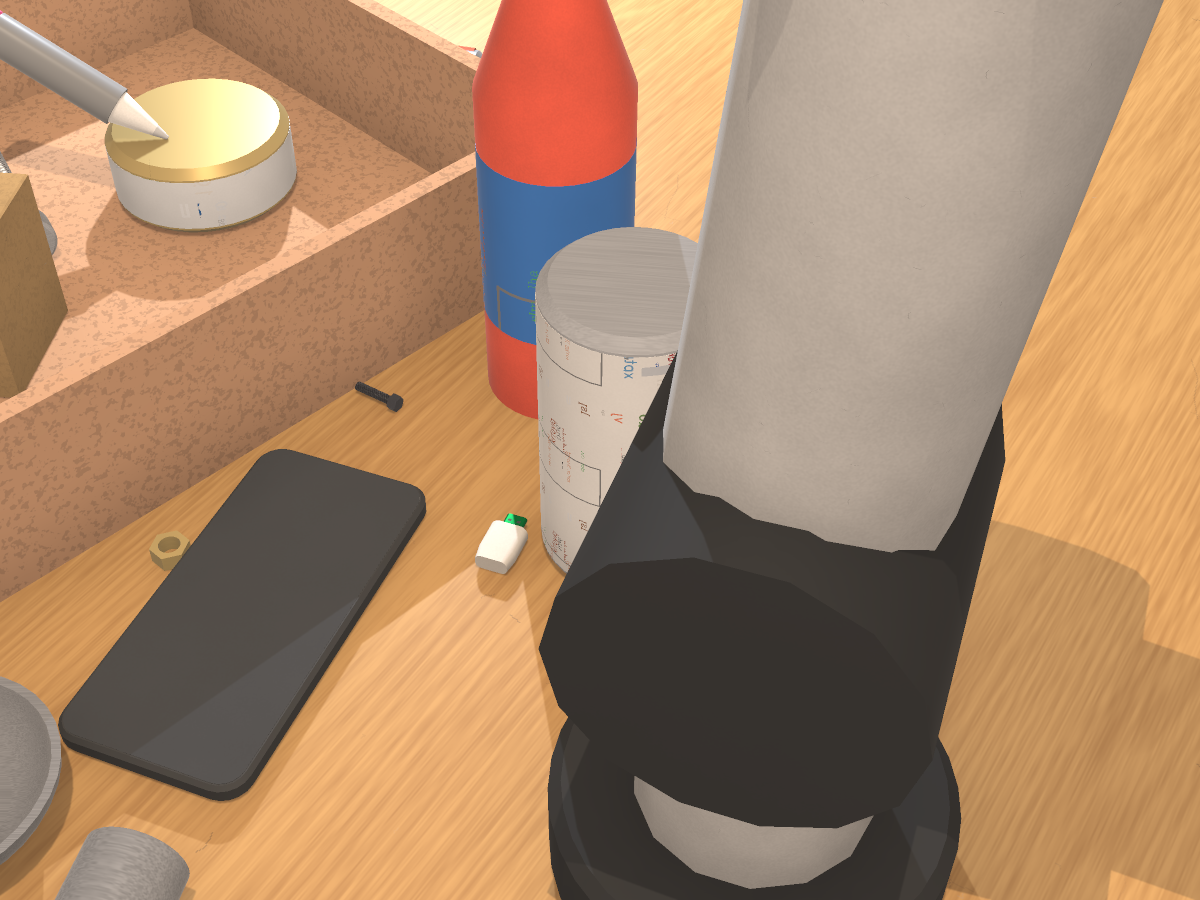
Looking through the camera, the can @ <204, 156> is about 28 inches away.
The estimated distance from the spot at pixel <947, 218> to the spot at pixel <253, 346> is 15 inches.
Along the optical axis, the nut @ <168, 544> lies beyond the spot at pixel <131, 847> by 5 inches.
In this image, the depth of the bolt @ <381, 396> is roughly 25 inches.
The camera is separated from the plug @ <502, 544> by 23 inches.
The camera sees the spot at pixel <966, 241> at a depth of 11 inches.
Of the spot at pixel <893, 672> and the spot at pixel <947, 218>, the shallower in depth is the spot at pixel <947, 218>.
